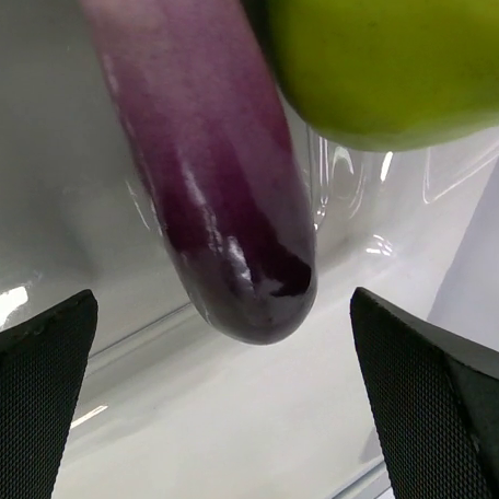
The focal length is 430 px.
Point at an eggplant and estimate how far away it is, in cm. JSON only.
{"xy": [189, 79], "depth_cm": 8.8}
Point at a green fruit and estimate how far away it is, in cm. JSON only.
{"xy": [391, 65], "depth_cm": 8.7}
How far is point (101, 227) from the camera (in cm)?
14.3
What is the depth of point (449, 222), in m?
0.257
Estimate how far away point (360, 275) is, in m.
0.245
